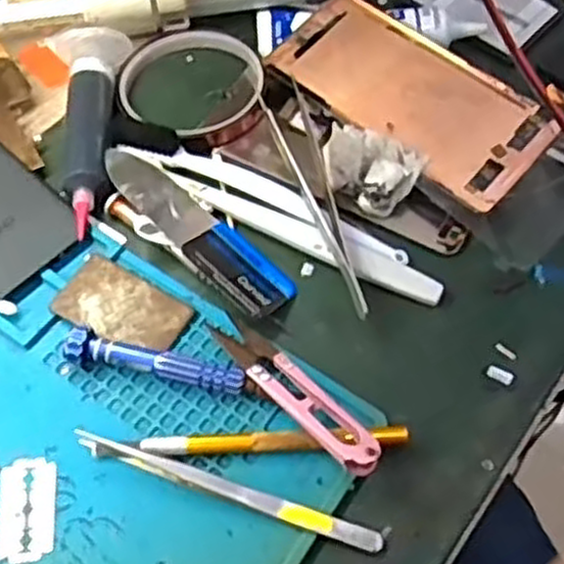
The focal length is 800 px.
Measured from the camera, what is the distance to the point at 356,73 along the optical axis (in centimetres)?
45.5

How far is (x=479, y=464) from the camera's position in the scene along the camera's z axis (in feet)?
1.17

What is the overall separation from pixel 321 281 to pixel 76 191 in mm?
135

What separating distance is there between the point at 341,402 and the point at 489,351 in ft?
0.26

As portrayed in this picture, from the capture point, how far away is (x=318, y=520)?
0.34m

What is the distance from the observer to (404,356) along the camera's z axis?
0.39 m

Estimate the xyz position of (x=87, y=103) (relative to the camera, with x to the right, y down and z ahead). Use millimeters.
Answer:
(-107, -99, 443)

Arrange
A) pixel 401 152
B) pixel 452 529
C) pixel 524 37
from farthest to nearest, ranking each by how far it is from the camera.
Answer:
1. pixel 524 37
2. pixel 401 152
3. pixel 452 529

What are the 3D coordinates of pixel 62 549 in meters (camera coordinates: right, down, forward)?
(-0.090, 0.110, 0.340)

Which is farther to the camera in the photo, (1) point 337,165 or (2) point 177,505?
(1) point 337,165

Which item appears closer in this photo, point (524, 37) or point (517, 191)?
point (517, 191)

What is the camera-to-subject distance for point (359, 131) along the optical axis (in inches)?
16.91

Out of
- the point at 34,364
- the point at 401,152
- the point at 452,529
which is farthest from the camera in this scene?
the point at 401,152

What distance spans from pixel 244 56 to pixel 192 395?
21.4 cm

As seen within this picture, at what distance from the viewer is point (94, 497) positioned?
0.35 meters

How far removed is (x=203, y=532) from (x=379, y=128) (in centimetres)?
22.9

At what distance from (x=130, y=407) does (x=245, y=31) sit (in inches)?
9.74

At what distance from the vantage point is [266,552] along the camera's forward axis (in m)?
0.34

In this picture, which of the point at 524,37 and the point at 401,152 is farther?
the point at 524,37

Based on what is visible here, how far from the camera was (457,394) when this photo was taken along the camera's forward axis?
37.7 cm

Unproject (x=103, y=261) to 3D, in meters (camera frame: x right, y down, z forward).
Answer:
(-0.089, -0.011, 0.403)

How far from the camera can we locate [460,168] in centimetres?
41.8

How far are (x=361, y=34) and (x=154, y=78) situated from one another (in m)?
0.13
